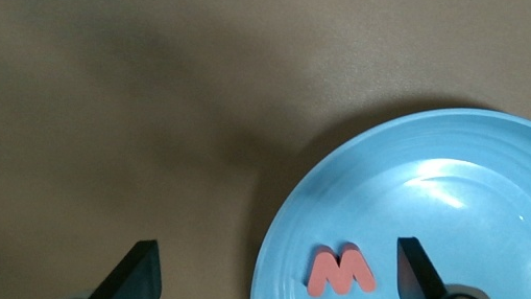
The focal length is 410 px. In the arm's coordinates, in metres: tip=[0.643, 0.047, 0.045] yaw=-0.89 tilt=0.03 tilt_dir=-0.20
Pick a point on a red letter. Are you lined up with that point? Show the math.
Red letter: at (328, 270)
Going straight down, the gripper lands at: (280, 219)
Offset right in the image ~ 0.024 m
Offset up in the image ~ -0.035 m
Image right, in the arm's axes = (cos(yaw), sin(yaw)) = (cos(-0.89), sin(-0.89)) = (0.629, -0.777)
Image up, in the arm's axes = (-sin(yaw), cos(yaw)) = (0.777, 0.629)
Move = offset right * image right + offset up * image up = 0.024 * (0.629, -0.777) + (-0.035) * (0.777, 0.629) = (-0.012, -0.041) m
Goal = tip + move = (0.643, 0.047) + (-0.012, -0.041) = (0.631, 0.006) m
Distance to move = sqrt((-0.012)**2 + (-0.041)**2) = 0.043 m
Lined up (within 0.02 m)? 0.043 >= 0.02, so no
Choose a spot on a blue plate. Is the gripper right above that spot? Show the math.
Blue plate: at (515, 215)
Going straight down, the gripper lands at: (280, 219)
Offset right in the image ~ 0.126 m
Offset up in the image ~ -0.010 m
Image right, in the arm's axes = (cos(yaw), sin(yaw)) = (cos(-0.89), sin(-0.89)) = (0.629, -0.777)
Image up, in the arm's axes = (-sin(yaw), cos(yaw)) = (0.777, 0.629)
Move = offset right * image right + offset up * image up = 0.126 * (0.629, -0.777) + (-0.010) * (0.777, 0.629) = (0.071, -0.104) m
Goal = tip + move = (0.643, 0.047) + (0.071, -0.104) = (0.714, -0.057) m
Distance to move = sqrt(0.071**2 + (-0.104)**2) = 0.126 m
Lined up (within 0.02 m)? 0.126 >= 0.02, so no
